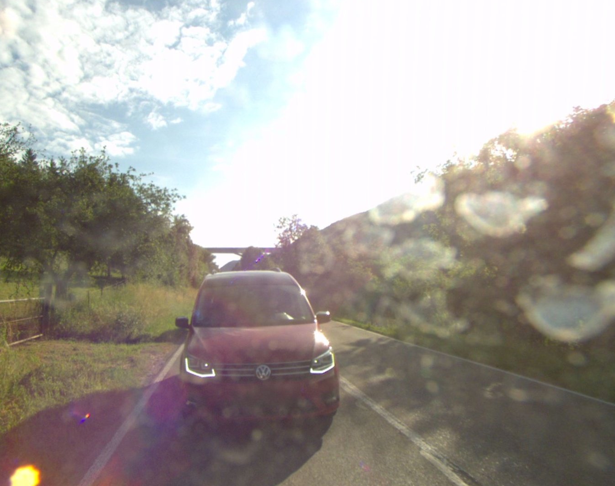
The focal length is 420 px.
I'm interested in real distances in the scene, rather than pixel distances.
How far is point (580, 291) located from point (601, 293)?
713mm

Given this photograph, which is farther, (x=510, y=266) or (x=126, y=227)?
(x=126, y=227)

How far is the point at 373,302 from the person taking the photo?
24.5m

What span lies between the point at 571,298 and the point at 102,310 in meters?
14.3

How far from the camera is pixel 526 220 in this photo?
12415mm

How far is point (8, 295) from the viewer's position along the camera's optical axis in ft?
62.9

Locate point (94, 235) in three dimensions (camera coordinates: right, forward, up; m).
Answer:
(-8.27, 14.89, 0.34)

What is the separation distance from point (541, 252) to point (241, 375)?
995 centimetres

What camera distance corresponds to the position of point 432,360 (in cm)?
949

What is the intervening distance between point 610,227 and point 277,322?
985 centimetres

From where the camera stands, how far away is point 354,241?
30.8 m

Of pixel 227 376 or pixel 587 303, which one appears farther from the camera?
pixel 587 303

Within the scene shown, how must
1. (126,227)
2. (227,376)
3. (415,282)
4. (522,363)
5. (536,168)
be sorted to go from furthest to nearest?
(415,282), (126,227), (536,168), (522,363), (227,376)

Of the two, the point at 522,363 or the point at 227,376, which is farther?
the point at 522,363

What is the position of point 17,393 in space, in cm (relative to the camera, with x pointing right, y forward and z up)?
(-427, 520, -219)

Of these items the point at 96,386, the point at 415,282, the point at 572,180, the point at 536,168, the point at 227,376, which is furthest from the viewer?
the point at 415,282

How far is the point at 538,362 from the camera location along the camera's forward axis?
841 centimetres

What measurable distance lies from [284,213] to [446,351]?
56141 mm

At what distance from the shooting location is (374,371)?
8.09 m

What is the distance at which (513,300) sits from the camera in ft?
39.2

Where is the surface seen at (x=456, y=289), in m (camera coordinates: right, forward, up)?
(5.41, 17.36, -1.89)

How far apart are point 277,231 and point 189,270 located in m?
15.4

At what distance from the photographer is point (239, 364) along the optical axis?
13.3 feet
